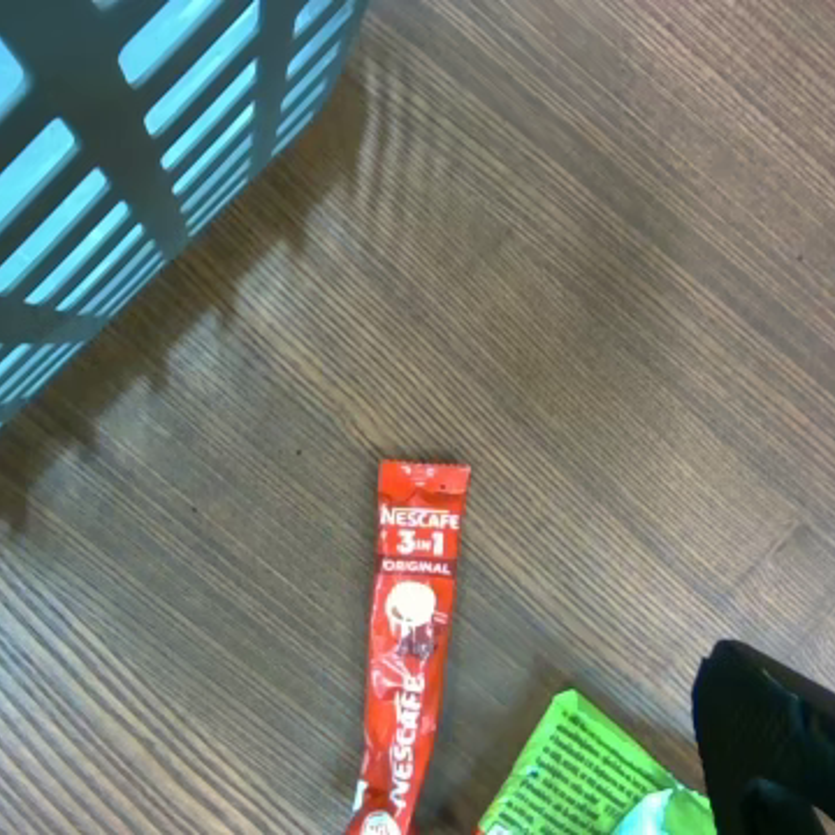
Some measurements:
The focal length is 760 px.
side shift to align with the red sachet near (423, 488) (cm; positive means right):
3.7
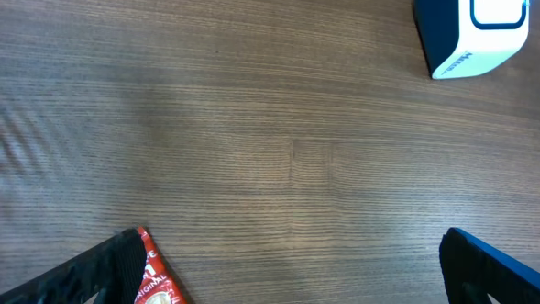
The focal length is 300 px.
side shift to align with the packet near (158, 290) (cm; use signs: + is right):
-9.5
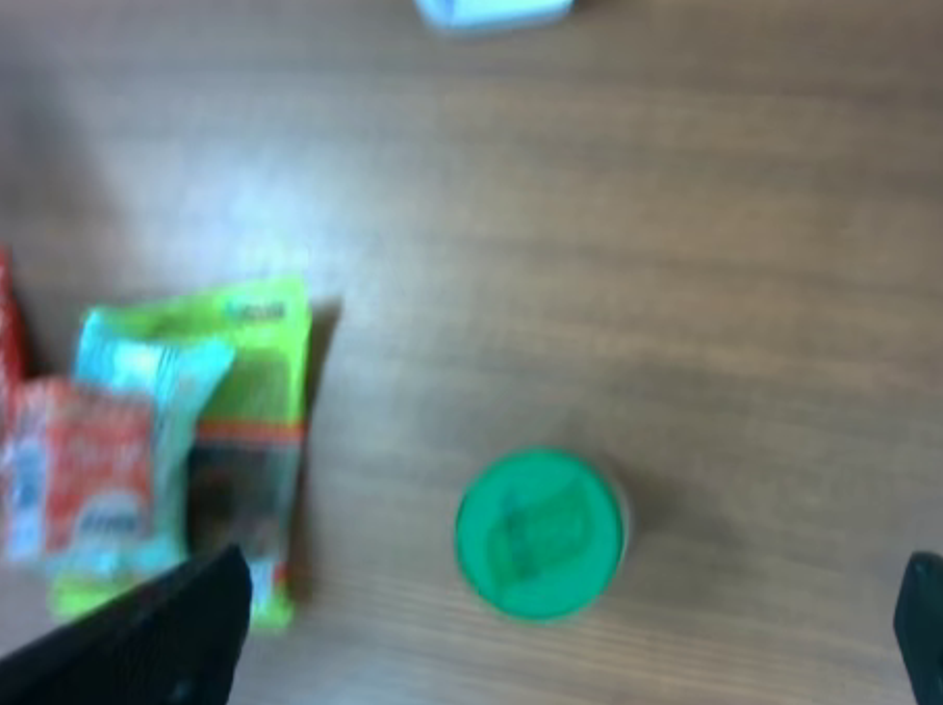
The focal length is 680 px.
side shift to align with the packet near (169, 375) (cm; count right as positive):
-20.5
